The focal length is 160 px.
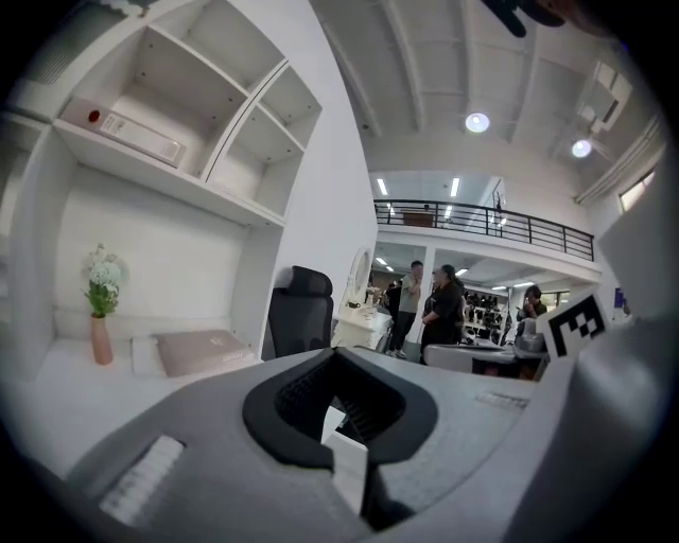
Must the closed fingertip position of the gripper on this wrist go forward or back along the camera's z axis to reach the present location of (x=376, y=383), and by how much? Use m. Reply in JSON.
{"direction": "back", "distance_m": 0.042}

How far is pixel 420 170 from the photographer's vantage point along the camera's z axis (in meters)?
4.10

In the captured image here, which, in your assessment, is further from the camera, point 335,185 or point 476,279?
point 476,279

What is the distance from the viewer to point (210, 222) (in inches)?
20.04

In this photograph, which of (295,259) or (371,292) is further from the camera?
(371,292)

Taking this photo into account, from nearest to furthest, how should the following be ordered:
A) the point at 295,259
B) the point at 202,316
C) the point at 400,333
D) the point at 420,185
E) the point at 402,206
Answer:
the point at 202,316 → the point at 295,259 → the point at 400,333 → the point at 402,206 → the point at 420,185

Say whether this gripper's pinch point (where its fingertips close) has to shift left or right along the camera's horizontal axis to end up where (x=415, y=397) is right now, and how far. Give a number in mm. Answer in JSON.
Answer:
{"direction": "right", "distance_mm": 24}

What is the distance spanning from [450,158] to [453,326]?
491.8 cm

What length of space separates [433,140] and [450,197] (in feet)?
6.70

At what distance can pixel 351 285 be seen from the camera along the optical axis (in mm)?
1771

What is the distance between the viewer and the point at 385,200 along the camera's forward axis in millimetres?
4416

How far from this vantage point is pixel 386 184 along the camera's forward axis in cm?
528.9

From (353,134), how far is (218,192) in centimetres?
157.9

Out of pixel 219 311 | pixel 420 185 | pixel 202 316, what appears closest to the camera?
pixel 202 316

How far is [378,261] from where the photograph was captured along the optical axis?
569.7 cm

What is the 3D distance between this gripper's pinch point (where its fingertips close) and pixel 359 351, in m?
0.01

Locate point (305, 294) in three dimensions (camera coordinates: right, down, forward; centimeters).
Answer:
(-19.5, 15.6, 93.5)

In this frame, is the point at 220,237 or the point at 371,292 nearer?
the point at 220,237

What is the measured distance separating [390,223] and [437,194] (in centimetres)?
249.9

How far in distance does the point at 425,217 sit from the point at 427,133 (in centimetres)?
278.2

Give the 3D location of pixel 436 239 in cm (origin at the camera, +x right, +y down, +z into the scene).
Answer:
(247.5, -73.2, 359.7)

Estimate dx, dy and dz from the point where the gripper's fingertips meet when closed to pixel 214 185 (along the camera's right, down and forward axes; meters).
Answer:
(-0.313, -0.261, 0.203)

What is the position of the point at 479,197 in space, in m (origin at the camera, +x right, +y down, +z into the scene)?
(5.077, -2.540, 4.354)

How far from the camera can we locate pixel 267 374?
0.07 metres

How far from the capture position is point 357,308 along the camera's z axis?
5.508 ft

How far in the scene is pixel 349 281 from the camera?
1765 millimetres
